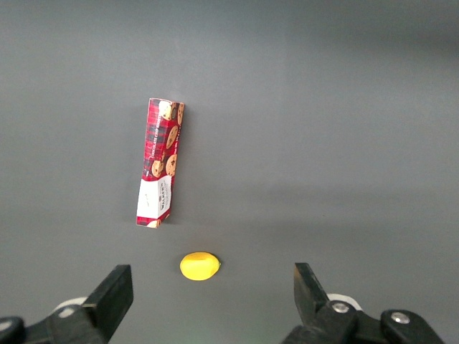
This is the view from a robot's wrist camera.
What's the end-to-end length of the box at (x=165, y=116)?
22.7 cm
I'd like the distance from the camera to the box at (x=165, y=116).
46.6 cm
